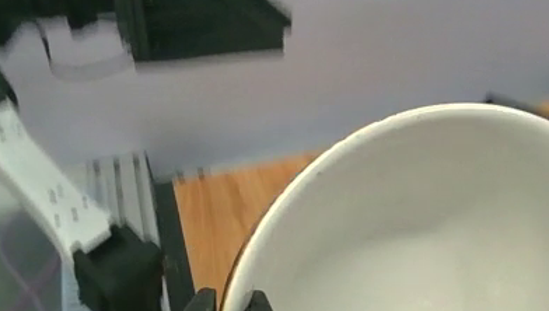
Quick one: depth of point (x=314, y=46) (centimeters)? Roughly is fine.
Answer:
That's 87 centimeters.
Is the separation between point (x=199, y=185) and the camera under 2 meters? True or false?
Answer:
True.
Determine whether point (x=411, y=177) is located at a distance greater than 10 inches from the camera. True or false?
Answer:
False.
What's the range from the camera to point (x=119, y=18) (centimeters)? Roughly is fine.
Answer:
35 centimeters.
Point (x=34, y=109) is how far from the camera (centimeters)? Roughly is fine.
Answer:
The depth is 82 centimeters.
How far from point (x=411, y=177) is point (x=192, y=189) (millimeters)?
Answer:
About 727 millimeters apart.
